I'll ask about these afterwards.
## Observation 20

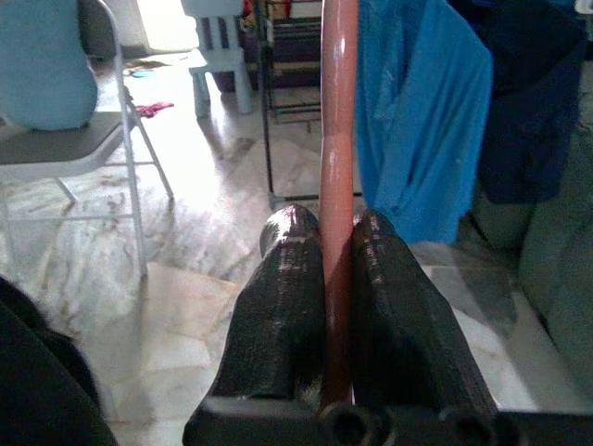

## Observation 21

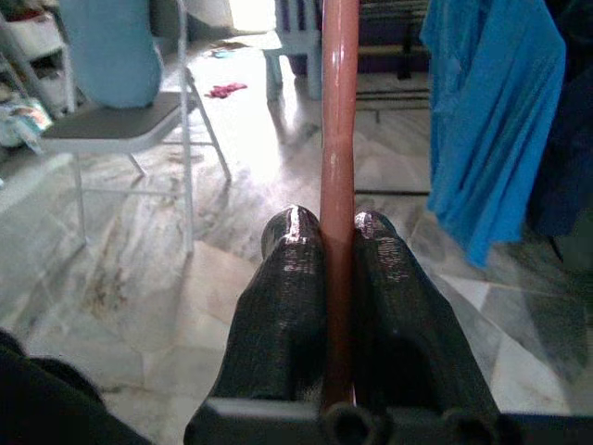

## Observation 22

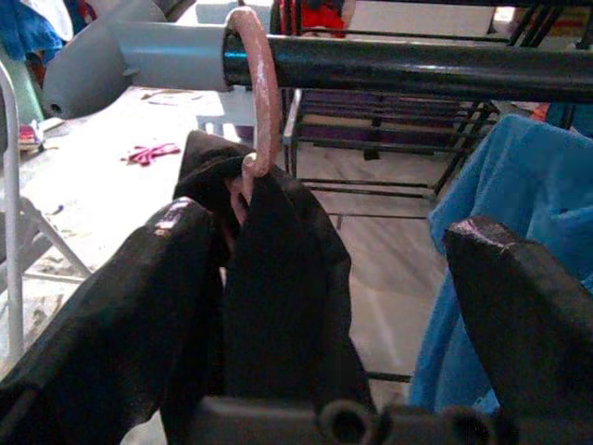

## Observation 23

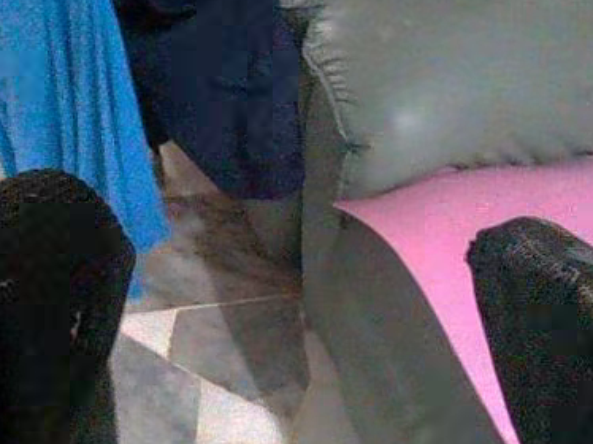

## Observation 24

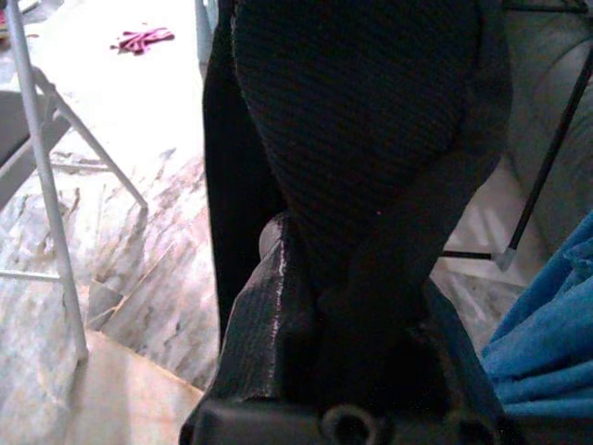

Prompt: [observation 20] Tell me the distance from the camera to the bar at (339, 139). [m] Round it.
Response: 0.09 meters.

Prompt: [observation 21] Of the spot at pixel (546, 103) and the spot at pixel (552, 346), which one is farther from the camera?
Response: The spot at pixel (552, 346).

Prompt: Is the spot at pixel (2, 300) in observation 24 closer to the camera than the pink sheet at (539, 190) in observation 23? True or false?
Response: False.

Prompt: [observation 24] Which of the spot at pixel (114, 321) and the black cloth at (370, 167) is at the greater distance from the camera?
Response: The spot at pixel (114, 321).

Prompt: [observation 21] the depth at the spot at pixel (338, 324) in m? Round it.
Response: 0.07 meters.

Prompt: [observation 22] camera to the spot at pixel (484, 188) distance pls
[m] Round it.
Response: 0.27 meters.

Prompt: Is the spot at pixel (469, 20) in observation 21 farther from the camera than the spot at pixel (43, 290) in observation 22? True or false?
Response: False.

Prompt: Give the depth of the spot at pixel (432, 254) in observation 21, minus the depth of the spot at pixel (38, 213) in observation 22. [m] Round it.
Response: 0.42 meters.

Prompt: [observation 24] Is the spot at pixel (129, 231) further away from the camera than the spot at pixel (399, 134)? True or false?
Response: True.

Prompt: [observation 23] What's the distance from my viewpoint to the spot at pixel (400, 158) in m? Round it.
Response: 0.67 meters.

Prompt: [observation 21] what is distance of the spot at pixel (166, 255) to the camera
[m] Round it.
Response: 1.20 meters.

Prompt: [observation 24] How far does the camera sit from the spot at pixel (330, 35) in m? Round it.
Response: 0.06 meters.

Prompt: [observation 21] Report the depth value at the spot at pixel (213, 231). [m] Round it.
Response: 1.27 meters.

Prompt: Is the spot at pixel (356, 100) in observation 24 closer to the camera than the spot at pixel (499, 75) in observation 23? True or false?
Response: True.

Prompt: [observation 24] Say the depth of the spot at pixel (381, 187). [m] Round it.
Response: 0.06 meters.

